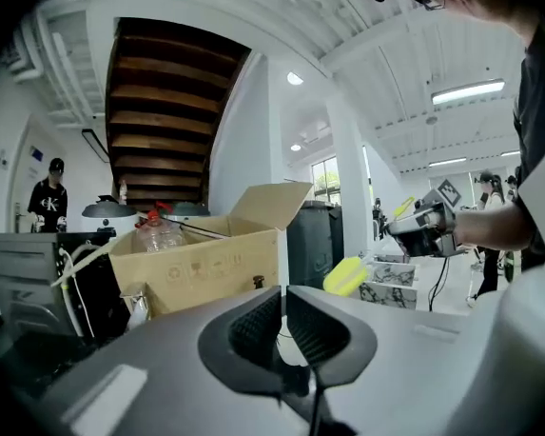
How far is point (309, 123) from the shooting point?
7.793ft

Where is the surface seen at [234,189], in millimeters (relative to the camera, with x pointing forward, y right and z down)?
(1294, -352, -259)

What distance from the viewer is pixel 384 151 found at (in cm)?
253.3

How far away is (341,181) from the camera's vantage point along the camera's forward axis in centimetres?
127.4

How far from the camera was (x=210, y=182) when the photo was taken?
2.158 m

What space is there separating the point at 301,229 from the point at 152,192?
82.68 inches

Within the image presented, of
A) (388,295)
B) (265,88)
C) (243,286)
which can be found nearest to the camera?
(243,286)

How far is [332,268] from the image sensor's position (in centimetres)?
129.2

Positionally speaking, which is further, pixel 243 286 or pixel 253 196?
pixel 253 196

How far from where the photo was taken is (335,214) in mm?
1452

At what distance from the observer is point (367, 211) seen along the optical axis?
3.674 ft

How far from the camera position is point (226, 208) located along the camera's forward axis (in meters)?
1.472

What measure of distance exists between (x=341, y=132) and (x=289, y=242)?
1204 millimetres

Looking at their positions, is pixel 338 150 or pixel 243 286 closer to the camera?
pixel 243 286

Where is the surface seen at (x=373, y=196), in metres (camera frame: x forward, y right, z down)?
(4.293, 3.496, -0.744)

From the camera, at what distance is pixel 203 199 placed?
7.000ft

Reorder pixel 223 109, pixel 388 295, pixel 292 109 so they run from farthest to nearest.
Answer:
pixel 292 109, pixel 223 109, pixel 388 295

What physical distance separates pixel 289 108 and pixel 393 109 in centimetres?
169.9

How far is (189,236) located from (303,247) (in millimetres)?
731

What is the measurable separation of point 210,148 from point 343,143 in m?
1.508

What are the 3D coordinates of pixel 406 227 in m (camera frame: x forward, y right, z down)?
(0.203, 0.247, 0.020)

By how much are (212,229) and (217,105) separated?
1.347 meters

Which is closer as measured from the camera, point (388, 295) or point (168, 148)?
point (388, 295)
